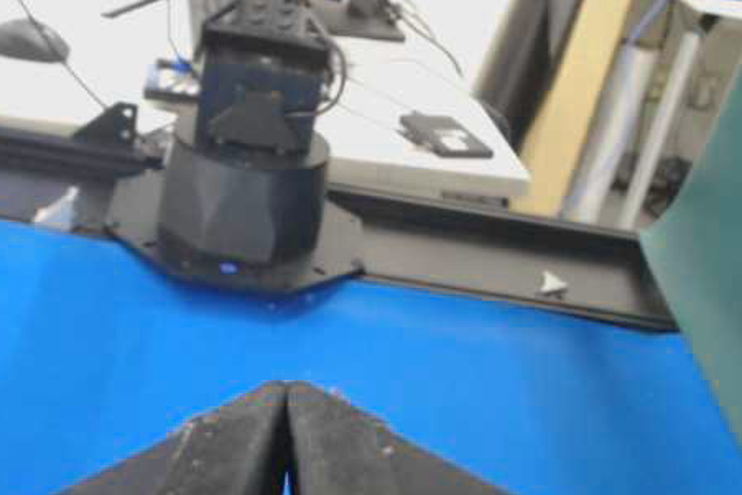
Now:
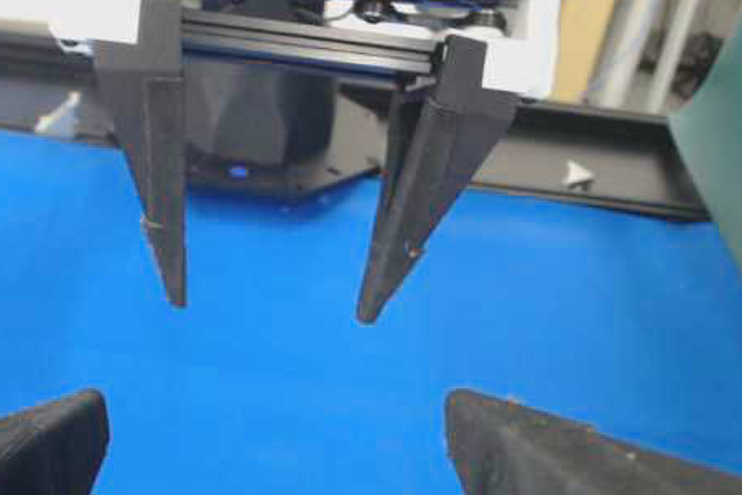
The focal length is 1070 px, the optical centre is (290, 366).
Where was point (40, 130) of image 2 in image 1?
[38, 221]
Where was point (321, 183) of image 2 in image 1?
[308, 282]
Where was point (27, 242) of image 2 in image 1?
[20, 327]
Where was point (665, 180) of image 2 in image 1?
[637, 293]
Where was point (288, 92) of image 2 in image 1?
[278, 196]
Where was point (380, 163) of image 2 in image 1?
[364, 266]
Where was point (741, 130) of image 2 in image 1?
[707, 248]
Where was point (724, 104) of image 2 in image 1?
[692, 223]
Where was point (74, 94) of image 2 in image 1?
[73, 189]
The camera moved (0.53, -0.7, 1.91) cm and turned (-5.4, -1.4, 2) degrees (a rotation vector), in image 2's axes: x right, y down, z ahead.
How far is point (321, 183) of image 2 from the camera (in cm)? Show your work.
Same point in image 1: (308, 282)
Lens distortion: small
Corrected for the turn = (308, 282) rotated by (5.4, 1.4, -2) degrees = (330, 178)
Disparity in x = 330 - 321 = 9 px, too small to triangulate
Depth by eye ≈ 74.9 cm
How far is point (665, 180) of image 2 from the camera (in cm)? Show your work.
Same point in image 1: (637, 293)
Lens distortion: small
Corrected for the turn = (637, 293) rotated by (5.4, 1.4, -2) degrees = (666, 177)
Disparity in y = 177 - 180 = -3 px, too small to triangulate
Depth by eye ≈ 85.6 cm
